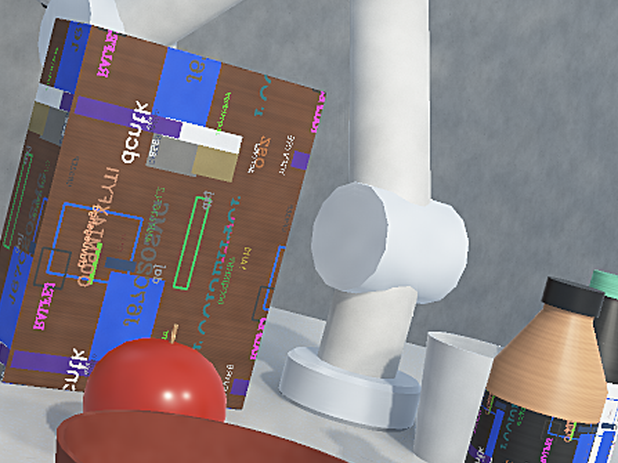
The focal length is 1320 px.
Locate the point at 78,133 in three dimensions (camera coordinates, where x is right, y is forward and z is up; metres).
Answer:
(-0.140, 0.802, 0.060)

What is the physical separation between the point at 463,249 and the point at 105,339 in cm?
29.2

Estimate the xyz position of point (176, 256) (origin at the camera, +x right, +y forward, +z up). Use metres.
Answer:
(-0.086, 0.857, -0.016)

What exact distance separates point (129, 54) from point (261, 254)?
0.168 meters

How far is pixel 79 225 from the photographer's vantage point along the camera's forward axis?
0.816 metres

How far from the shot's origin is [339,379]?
94.9 centimetres

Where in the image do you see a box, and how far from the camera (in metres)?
(144,210), 0.837 metres

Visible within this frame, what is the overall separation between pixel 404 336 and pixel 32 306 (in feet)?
0.981

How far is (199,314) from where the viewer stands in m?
0.875

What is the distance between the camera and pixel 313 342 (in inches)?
50.54

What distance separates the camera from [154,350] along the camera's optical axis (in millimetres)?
687

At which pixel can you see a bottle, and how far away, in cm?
(531, 440), 64.8 cm

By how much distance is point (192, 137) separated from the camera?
0.845m

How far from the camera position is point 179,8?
108.1cm

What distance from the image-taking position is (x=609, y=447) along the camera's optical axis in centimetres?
83.2

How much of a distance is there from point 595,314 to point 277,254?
11.38 inches
